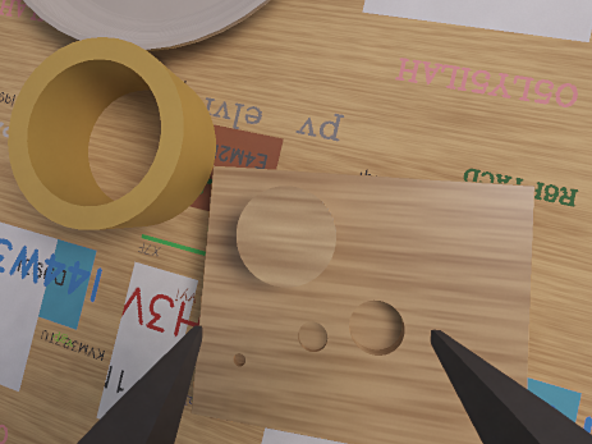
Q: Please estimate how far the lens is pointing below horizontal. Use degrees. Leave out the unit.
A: 84
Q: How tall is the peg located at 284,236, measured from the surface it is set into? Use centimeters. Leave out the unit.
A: 2.4
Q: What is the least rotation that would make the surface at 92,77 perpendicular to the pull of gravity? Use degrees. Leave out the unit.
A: 90
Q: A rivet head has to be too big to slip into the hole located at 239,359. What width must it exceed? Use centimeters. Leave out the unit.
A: 0.7
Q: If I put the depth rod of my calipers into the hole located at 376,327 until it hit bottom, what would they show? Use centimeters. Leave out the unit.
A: 0.8
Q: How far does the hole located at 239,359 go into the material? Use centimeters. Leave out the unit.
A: 0.4
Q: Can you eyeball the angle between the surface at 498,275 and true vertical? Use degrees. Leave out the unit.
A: 90
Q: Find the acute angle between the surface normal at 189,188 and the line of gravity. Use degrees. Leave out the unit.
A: 90
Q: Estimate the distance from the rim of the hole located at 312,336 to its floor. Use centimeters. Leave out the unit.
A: 0.3
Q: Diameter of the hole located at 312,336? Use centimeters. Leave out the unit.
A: 1.5
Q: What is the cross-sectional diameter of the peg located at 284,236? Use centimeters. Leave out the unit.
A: 4.7
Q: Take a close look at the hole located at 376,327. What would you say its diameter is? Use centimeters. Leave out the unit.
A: 2.7
